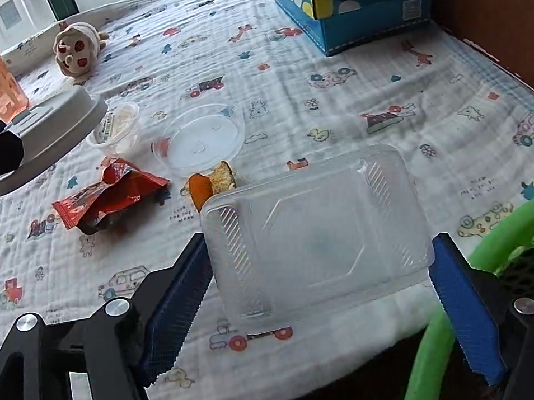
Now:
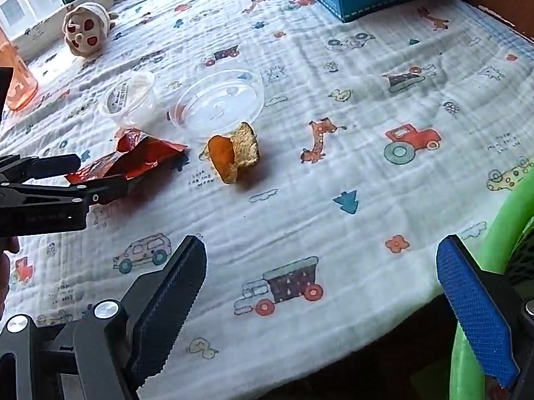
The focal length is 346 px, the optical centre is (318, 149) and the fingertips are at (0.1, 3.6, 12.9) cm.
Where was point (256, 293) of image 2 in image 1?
[230, 330]
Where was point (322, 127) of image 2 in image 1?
[299, 168]
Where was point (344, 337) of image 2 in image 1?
[311, 375]
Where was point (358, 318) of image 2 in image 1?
[325, 358]
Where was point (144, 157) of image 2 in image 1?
[128, 191]
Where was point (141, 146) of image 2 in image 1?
[126, 179]
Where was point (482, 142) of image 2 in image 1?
[456, 188]
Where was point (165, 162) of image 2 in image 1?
[147, 197]
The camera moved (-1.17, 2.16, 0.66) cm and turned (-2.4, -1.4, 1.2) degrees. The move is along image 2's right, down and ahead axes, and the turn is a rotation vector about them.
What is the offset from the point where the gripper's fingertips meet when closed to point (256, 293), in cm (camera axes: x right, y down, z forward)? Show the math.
Match in image 1: (230, 330)
Lens distortion: too large to triangulate
Estimated depth: about 19.6 cm
Right of the camera: about -3.8 cm
Down from the camera: about 8.8 cm
From the fingertips = (right, down, depth) - fingertips = (-3.8, 8.8, 19.6) - (0.1, 3.6, 12.9) = (-3.9, 5.2, 6.7) cm
Between the fingers? no
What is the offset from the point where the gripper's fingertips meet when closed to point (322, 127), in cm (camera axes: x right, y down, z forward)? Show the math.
Match in image 1: (299, 168)
Lens distortion: small
With the camera's turn undone = (299, 168) rotated by (2.4, 1.4, -1.2) degrees = (308, 154)
Parallax in y = 154 - 127 = 27 px
Pixels from centre = 154 - 149 = 5 px
Depth = (focal length * move down - pixels from centre * move ahead) / parallax = (346 * 2.16 - 5 * 0.66) / 27 = (747.36 - 3.3) / 27 = 744.06 / 27 = 27.6 cm
Right of the camera = (x - centre x) * depth / focal length = (322 - 318) * 27.6 / 346 = 0.3 cm
Down from the camera = (y - centre y) * depth / focal length = (127 - 149) * 27.6 / 346 = -1.8 cm
From the fingertips = (right, down, depth) - fingertips = (0.3, -1.8, 27.6) - (0.1, 3.6, 12.9) = (0.2, -5.4, 14.7) cm
Between the fingers? no
